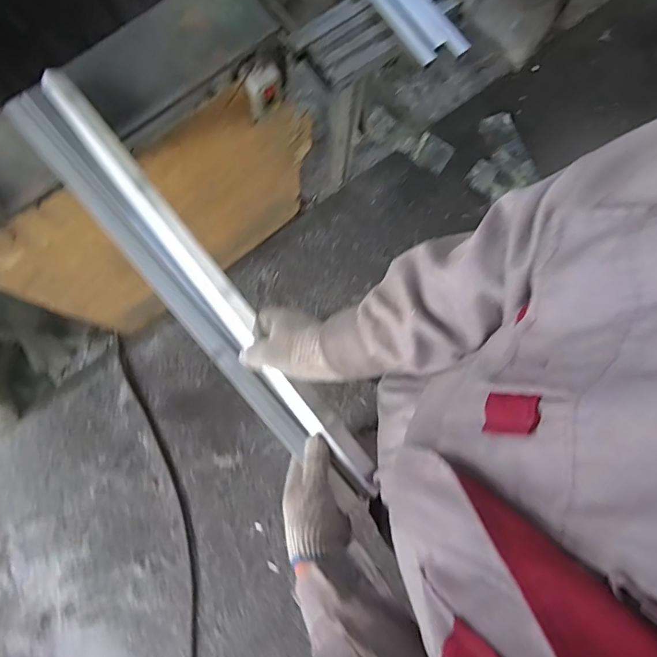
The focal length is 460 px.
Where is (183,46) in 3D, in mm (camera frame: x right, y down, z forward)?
(-231, -450, 693)

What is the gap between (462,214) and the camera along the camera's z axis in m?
1.500

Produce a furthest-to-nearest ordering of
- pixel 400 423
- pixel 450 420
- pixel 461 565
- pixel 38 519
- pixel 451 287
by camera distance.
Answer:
pixel 38 519
pixel 400 423
pixel 451 287
pixel 450 420
pixel 461 565

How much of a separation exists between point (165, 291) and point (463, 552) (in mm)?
457

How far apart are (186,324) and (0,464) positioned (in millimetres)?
1086

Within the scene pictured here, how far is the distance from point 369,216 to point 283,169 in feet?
1.517

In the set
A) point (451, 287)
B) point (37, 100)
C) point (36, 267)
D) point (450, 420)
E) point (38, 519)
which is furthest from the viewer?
point (38, 519)

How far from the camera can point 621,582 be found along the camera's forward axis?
6.76 inches

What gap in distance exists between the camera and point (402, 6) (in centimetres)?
90.4

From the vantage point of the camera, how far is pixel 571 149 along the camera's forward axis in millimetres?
1566

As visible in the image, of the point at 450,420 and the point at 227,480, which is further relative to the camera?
the point at 227,480

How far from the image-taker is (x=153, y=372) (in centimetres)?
133.6

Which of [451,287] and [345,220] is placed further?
[345,220]

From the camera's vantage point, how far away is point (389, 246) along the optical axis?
146.2 cm

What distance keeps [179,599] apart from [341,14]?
1544mm

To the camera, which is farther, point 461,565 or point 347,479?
point 347,479

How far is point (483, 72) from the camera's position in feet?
5.065

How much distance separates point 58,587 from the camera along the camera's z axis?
48.79 inches

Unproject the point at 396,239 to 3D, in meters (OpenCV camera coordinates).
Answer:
(0.213, -0.285, 1.474)

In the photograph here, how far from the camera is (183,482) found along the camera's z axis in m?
1.312

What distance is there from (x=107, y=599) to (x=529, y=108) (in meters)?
1.971

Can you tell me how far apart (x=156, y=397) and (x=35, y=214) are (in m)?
0.774

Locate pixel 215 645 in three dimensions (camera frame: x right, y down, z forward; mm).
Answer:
(-307, 848, 1267)
